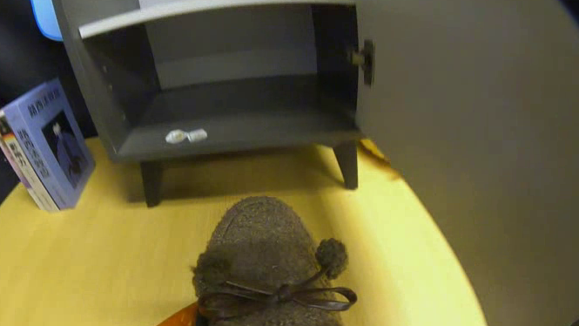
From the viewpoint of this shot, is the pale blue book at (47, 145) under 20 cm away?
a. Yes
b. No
b
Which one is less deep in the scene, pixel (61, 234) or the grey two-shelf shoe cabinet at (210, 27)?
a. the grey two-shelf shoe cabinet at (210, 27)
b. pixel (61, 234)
b
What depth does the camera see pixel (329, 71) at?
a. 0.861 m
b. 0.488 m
b
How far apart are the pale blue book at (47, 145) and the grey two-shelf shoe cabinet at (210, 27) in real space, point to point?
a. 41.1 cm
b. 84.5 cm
a
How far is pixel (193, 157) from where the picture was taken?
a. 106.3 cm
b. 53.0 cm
b
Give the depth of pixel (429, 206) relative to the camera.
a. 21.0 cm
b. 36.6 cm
a
